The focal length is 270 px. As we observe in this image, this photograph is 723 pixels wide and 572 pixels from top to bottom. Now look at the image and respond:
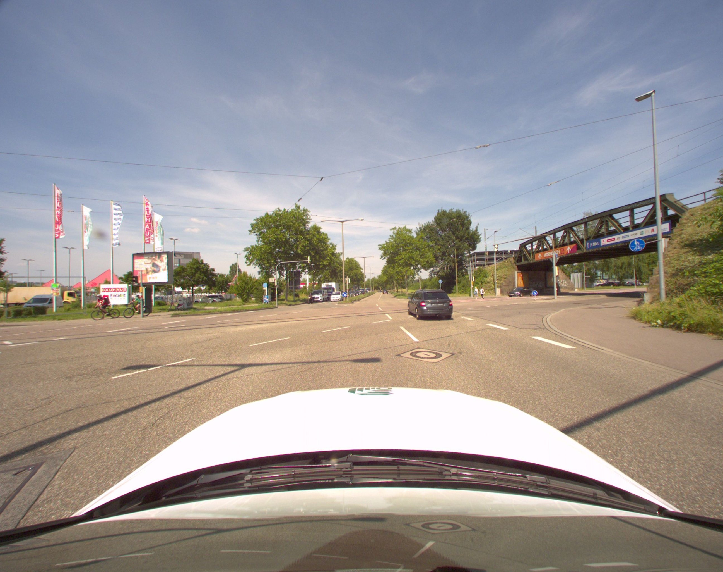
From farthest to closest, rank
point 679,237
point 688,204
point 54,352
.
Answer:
point 688,204 > point 679,237 > point 54,352

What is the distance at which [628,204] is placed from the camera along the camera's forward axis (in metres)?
25.5

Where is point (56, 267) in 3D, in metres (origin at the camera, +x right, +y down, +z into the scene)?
(-28.69, -1.50, 25.04)

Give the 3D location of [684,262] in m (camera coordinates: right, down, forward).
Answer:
(16.74, -1.14, 14.25)

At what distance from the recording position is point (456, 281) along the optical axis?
54695 mm

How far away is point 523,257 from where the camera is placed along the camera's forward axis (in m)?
45.4

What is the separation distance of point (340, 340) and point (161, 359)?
4358 mm

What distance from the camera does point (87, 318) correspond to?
19626mm

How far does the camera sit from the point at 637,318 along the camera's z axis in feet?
34.1

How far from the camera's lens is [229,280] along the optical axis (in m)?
72.5

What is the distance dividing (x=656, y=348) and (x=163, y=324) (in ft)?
62.9

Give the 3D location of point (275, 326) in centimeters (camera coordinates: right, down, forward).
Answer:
(-400, 183, 1184)

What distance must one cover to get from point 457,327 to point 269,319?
9929 mm

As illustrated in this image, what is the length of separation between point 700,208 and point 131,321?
37830 mm

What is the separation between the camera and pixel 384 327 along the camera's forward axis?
10.6 metres

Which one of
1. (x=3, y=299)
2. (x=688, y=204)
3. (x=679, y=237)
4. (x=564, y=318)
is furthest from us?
(x=3, y=299)

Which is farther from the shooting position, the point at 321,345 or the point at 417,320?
the point at 417,320

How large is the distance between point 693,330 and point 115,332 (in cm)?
2050

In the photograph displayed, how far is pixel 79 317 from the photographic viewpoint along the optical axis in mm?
19523

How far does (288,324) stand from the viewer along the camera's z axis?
1250 centimetres

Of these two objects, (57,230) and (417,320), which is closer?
(417,320)

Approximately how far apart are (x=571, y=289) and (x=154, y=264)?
6829 cm

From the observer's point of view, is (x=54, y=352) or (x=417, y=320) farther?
(x=417, y=320)
